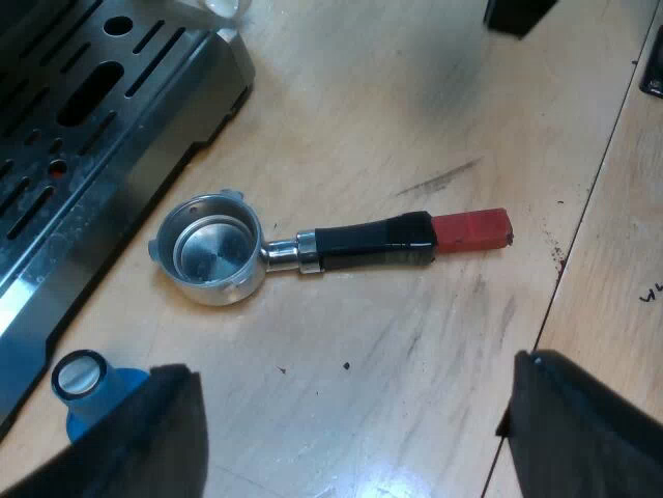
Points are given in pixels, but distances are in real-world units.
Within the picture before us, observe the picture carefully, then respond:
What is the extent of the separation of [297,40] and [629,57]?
0.251 metres

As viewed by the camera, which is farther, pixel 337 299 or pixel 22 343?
pixel 337 299

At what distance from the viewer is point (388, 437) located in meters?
0.339

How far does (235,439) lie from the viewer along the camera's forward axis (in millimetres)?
338

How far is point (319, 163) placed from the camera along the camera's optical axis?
1.407 ft

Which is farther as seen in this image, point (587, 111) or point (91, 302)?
point (587, 111)

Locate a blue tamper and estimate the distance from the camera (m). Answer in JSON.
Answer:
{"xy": [89, 389], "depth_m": 0.279}

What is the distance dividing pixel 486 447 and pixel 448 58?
0.291 meters

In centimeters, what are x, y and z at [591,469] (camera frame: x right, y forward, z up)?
(3.4, 8.6, -2.8)

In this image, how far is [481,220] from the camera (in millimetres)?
377

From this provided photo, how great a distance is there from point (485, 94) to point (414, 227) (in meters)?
0.147

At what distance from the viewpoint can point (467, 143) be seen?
0.437 meters

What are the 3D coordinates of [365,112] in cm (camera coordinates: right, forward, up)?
(1.8, 45.2, 11.0)

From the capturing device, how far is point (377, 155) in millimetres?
432

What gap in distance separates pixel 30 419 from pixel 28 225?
0.104m

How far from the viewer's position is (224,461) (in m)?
0.332

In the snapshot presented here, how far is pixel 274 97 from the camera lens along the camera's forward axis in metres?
0.458

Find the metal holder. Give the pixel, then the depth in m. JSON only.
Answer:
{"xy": [212, 249], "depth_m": 0.372}

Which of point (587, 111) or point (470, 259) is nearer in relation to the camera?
point (470, 259)
